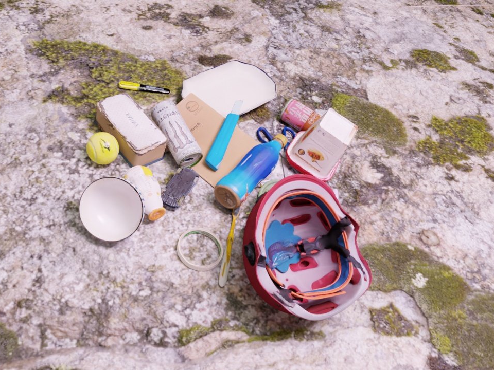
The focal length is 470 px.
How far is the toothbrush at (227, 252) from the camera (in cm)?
89.7
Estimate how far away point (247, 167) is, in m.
0.941
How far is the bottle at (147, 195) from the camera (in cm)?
90.2
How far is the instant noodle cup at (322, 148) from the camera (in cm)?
103.3
